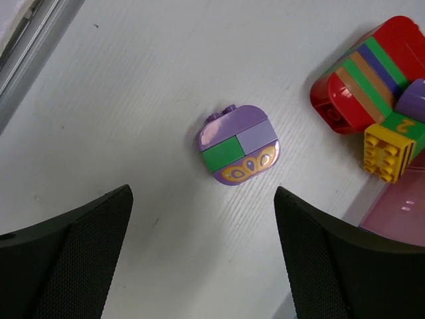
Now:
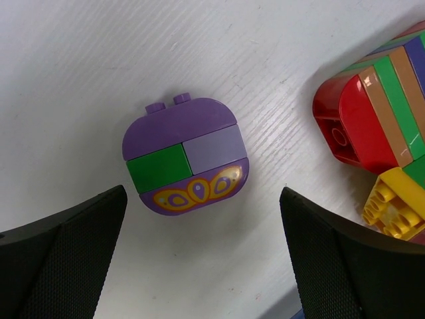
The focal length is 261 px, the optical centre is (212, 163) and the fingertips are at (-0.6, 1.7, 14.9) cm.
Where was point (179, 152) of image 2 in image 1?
[235, 141]
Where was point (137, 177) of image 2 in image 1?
[209, 162]
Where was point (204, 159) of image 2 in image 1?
[251, 144]
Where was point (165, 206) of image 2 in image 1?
[229, 179]
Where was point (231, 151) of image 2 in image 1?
[267, 136]
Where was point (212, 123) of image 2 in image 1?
[253, 120]
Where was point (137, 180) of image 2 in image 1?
[209, 164]
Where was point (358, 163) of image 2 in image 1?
[350, 129]
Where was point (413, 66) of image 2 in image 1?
[367, 61]
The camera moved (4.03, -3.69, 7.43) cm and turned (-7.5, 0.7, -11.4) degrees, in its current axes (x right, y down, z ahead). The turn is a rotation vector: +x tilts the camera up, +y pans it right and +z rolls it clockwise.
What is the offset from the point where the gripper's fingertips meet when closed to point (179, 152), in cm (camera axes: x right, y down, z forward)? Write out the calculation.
Match in image 1: (235, 141)
Lens distortion: small
Without the rotation = (235, 141) rotated by (7.5, -0.7, 11.4) degrees = (240, 111)
Disparity in x = 240 - 179 = 61 px
Pixels from centre = 240 - 212 = 28 px
Depth = (focal length · move right - pixels from centre · move ahead) / disparity = (261 · 4.03 - 28 · 7.43) / 61 = (1051.83 - 208.04) / 61 = 843.79 / 61 = 13.8 cm
Right of the camera = (x - centre x) · depth / focal length = (179 - 212) · 13.8 / 261 = -1.7 cm
Down from the camera = (y - centre y) · depth / focal length = (152 - 163) · 13.8 / 261 = -0.6 cm
Offset = (right, down, depth) - fingertips = (-1.7, -0.6, 13.8) - (-0.6, 1.7, 14.9) = (-1.1, -2.3, -1.1) cm
Would closing now pinch that exact spot? no
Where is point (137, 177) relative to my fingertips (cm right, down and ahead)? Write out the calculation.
Match in image 1: (209, 162)
Lens distortion: small
Without the rotation = (209, 162) rotated by (7.5, -0.7, 11.4) degrees = (209, 127)
Disparity in x = 209 - 137 = 72 px
Pixels from centre = 209 - 212 = -3 px
Depth = (focal length · move right - pixels from centre · move ahead) / disparity = (261 · 4.03 - (-3) · 7.43) / 72 = (1051.83 - (-22.29)) / 72 = 1074.12 / 72 = 14.9 cm
Right of the camera = (x - centre x) · depth / focal length = (137 - 212) · 14.9 / 261 = -4.3 cm
Down from the camera = (y - centre y) · depth / focal length = (177 - 163) · 14.9 / 261 = 0.8 cm
Offset = (right, down, depth) - fingertips = (-4.3, 0.8, 14.9) - (-0.6, 1.7, 14.9) = (-3.7, -0.9, 0.0) cm
Would closing now pinch that exact spot? maybe
